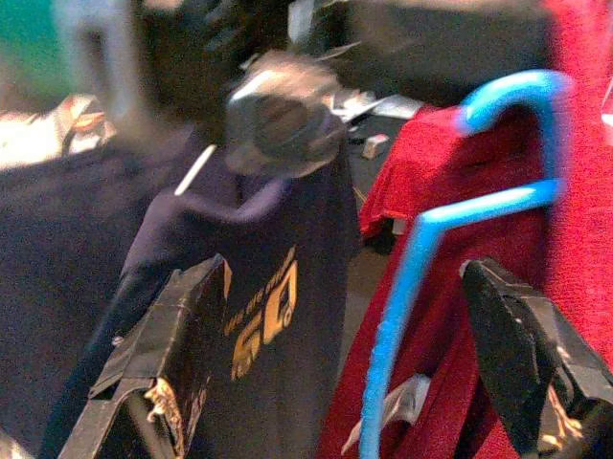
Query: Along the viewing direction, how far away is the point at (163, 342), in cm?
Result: approx. 7.3 cm
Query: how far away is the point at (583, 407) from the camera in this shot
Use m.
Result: approx. 0.065 m
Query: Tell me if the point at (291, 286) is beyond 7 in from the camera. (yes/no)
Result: yes
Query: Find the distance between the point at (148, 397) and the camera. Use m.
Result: approx. 0.065 m
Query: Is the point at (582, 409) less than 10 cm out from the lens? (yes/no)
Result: yes
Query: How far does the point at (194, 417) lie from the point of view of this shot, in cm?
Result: approx. 8.1 cm
